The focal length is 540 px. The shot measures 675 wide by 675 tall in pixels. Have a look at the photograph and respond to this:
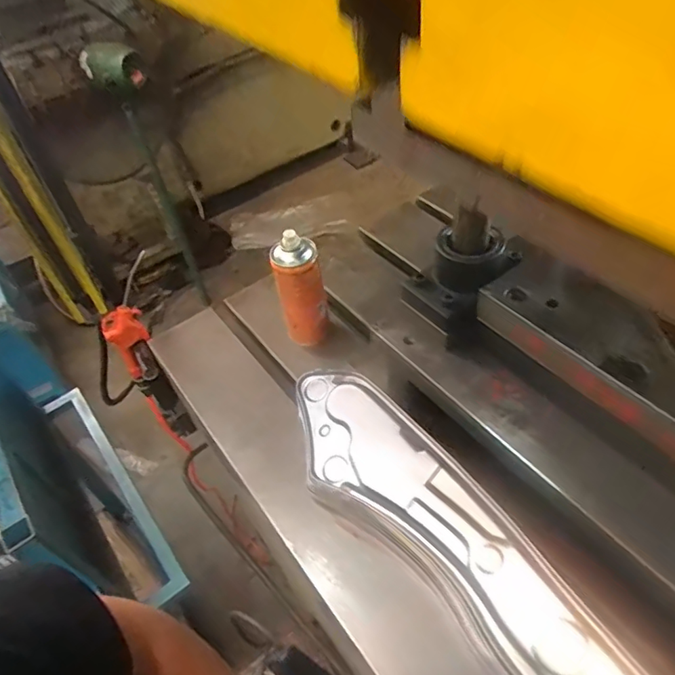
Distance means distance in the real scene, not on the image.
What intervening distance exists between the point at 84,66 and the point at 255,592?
1.699 m

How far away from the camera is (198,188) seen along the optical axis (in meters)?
2.740

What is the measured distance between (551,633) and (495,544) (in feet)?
0.260

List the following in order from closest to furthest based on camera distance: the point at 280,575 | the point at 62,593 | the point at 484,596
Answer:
the point at 62,593 → the point at 484,596 → the point at 280,575

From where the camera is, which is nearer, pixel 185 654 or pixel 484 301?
pixel 185 654

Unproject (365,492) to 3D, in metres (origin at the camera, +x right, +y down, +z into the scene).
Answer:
(0.030, 0.163, 0.568)

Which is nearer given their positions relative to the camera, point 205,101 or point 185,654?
point 185,654

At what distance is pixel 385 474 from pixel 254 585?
44.76 inches

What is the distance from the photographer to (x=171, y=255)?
2.369 meters

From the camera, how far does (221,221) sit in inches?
104.73

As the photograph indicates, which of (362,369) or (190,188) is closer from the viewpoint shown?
(362,369)

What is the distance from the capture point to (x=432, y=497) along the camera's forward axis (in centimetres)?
53.4

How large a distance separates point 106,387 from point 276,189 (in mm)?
1785

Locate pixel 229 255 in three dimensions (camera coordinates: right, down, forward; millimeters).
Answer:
(-578, -436, 2878)

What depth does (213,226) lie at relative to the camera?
8.892 ft

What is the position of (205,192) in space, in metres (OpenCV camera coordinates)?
(-0.685, -0.752, 2.798)

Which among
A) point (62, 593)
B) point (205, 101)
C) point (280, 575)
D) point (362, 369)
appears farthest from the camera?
point (205, 101)

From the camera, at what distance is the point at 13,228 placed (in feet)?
6.269

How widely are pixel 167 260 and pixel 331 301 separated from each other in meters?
1.738

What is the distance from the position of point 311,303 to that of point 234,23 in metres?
0.623

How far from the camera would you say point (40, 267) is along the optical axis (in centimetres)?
214.8

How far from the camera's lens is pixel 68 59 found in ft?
5.339

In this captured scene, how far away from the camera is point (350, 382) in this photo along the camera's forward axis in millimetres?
634
